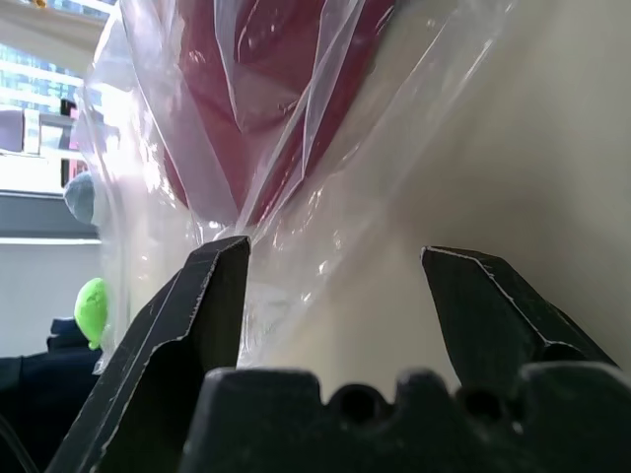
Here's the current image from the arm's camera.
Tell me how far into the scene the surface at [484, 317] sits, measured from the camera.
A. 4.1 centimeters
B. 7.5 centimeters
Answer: B
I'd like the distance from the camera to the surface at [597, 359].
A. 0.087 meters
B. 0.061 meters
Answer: B
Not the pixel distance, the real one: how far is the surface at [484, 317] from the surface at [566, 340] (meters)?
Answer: 0.015 meters
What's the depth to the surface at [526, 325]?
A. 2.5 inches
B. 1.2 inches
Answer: A
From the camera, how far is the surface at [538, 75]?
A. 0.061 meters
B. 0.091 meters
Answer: B
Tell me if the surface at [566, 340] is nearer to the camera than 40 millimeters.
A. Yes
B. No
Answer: B
